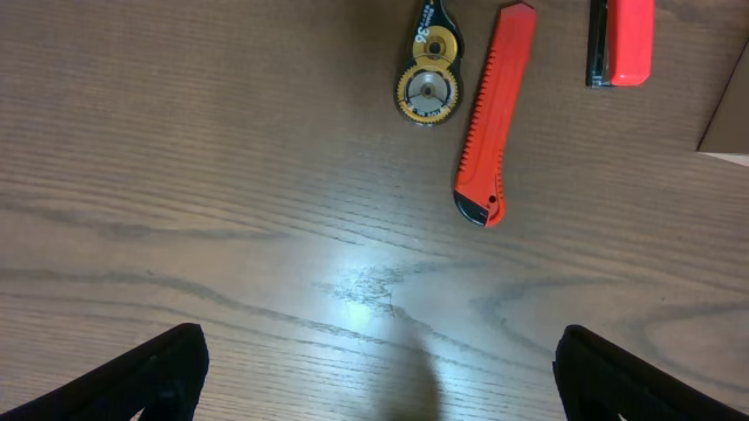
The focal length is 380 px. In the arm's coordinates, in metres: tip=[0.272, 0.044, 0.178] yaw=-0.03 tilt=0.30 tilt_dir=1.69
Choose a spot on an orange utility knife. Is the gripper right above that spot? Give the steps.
Orange utility knife: pixel (480, 198)
Going straight down, the gripper lands at: (387, 216)
Offset right in the image ≈ 0.064 m
Offset up in the image ≈ 0.017 m
Image right, in the arm's axes = (cos(yaw), sin(yaw)) = (cos(-0.03), sin(-0.03)) = (1.000, -0.030)
Image up, in the arm's axes = (-sin(yaw), cos(yaw)) = (0.030, 1.000)
Move = offset right · image right + offset up · image up = 0.064 · (1.000, -0.030) + 0.017 · (0.030, 1.000) = (0.065, 0.015) m
New position = tip + move = (0.272, 0.044) + (0.065, 0.015) = (0.337, 0.059) m
Distance to move = √(0.065² + 0.015²) = 0.067 m
Lined up (within 0.02 m)? 0.067 ≥ 0.02, so no
